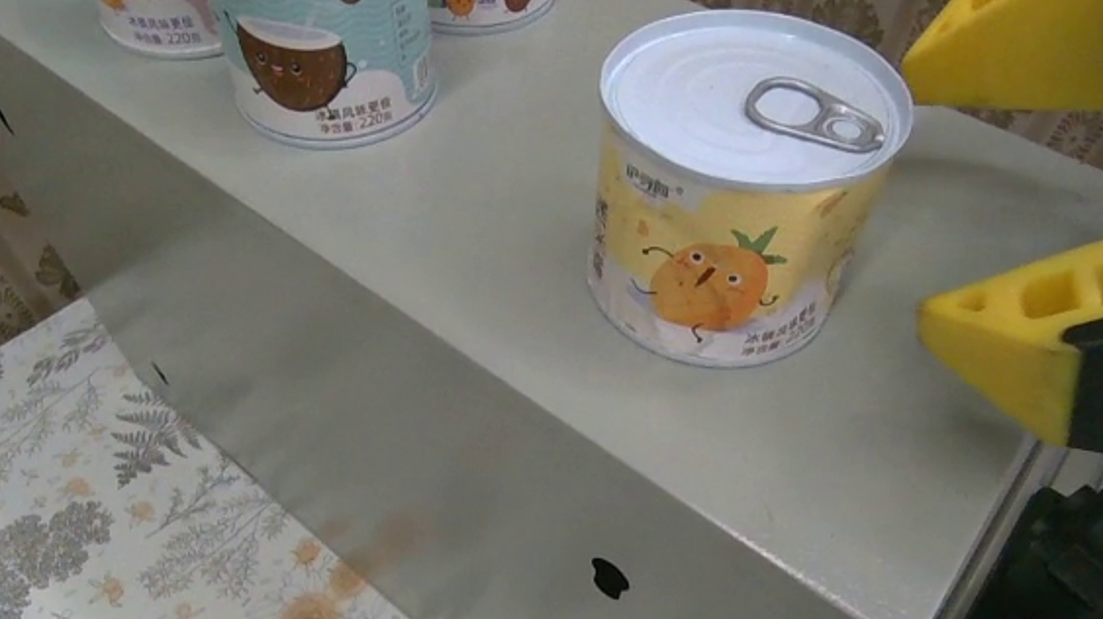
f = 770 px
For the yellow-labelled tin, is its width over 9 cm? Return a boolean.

false

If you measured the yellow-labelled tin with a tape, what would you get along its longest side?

9.6 cm

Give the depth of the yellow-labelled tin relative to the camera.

17.9 cm

